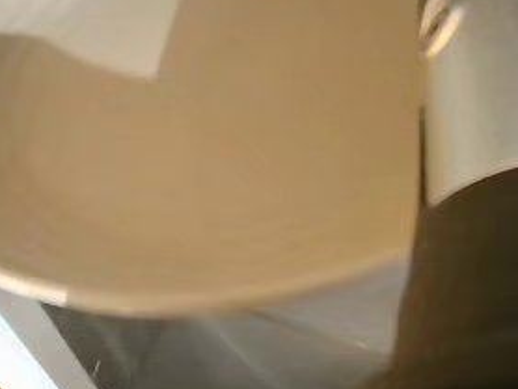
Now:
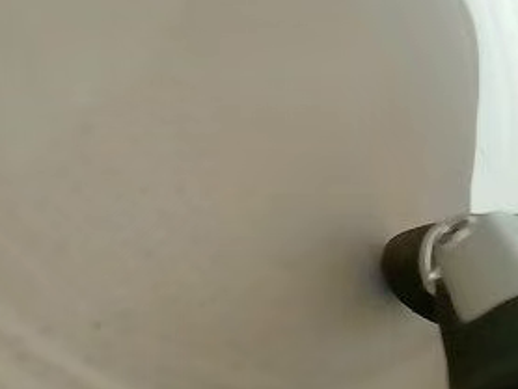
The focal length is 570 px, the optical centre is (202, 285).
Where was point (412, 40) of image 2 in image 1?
out of view
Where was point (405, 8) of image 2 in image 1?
out of view
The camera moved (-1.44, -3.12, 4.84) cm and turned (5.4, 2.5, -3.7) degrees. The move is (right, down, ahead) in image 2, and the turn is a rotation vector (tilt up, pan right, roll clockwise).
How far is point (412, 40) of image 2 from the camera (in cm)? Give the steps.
In image 1: out of view, so can't triangulate
Depth ~ 12.5 cm
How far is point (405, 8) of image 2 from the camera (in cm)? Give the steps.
In image 1: out of view, so can't triangulate
Depth ~ 12.4 cm
